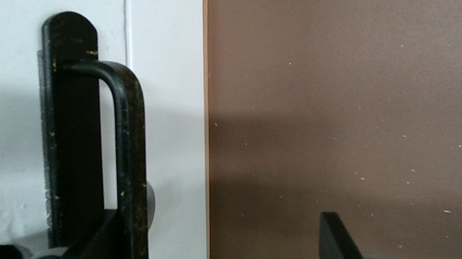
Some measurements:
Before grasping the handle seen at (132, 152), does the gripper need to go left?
yep

